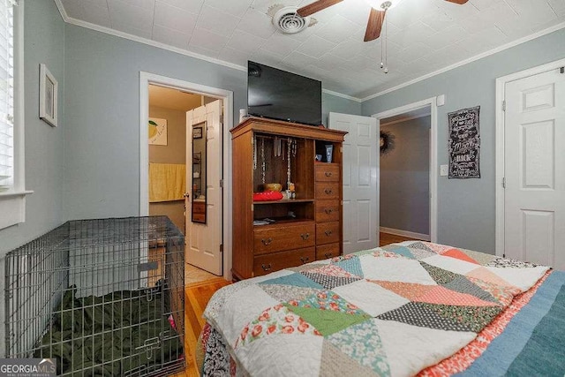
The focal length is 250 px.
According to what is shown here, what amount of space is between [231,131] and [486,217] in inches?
114

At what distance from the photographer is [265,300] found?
2.91 feet

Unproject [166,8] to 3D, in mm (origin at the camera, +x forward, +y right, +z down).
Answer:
(2004, -913, -1416)

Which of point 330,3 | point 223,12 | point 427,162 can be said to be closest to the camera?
point 330,3

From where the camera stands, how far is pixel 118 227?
6.64 feet

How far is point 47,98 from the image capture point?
1710 mm

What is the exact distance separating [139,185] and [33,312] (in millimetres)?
1259

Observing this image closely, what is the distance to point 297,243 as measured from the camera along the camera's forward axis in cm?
263

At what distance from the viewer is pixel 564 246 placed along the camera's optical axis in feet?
7.33

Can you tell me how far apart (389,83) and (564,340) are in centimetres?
344

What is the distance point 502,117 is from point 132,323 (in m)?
3.74

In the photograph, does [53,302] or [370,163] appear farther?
[370,163]

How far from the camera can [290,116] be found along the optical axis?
2.84 m

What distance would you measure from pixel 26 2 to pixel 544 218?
4.11m

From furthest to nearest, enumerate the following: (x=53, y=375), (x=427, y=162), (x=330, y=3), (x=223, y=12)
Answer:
1. (x=427, y=162)
2. (x=223, y=12)
3. (x=330, y=3)
4. (x=53, y=375)

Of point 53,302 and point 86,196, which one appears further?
point 86,196

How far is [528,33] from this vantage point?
2.35m

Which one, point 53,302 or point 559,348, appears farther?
point 53,302

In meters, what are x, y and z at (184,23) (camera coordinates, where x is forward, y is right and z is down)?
(2.20, -0.85, -1.42)

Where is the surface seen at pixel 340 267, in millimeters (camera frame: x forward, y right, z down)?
(1241, 282, 387)

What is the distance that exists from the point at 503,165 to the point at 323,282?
2.64 meters

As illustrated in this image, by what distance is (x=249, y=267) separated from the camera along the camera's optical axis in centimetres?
240

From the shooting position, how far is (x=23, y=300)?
1320 mm
